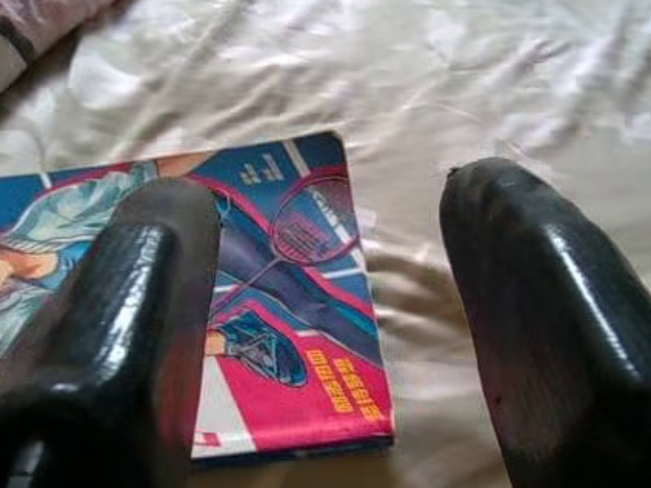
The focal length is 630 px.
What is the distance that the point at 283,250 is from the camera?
0.26 meters

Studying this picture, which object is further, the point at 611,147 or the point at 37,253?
the point at 611,147

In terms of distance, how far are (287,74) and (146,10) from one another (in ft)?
0.39

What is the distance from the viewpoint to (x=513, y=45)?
37.9cm

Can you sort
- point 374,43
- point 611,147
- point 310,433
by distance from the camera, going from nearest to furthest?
point 310,433
point 611,147
point 374,43

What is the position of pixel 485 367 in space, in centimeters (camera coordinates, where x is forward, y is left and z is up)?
(8.6, -2.3, -1.8)

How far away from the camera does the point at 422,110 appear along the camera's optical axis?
343 mm

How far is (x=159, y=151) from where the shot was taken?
32.4cm

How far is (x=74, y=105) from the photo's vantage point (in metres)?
0.34

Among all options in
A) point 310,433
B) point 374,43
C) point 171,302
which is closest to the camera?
point 171,302

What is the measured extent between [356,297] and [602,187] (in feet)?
0.47

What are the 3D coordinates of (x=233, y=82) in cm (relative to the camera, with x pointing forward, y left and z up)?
(36.1, 5.4, 9.3)

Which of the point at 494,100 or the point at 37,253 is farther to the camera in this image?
the point at 494,100

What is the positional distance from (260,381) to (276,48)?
23.0 cm

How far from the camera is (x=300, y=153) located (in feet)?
0.94

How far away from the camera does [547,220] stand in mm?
71

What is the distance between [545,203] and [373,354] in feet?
0.55

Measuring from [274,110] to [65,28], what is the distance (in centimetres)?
14.1

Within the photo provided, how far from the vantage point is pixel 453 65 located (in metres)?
0.37

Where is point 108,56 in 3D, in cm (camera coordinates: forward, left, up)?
(37.7, 13.2, 11.3)

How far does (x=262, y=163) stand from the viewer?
28.8 centimetres

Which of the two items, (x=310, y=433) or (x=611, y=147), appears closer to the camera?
(x=310, y=433)

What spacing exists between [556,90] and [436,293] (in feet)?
0.53
